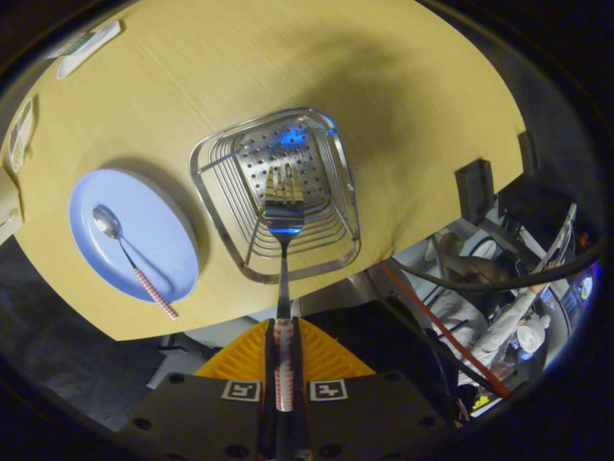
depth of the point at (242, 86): 0.148 m
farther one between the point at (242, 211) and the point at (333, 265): The point at (333, 265)
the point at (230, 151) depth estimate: 0.179 m
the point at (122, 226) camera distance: 0.198 m
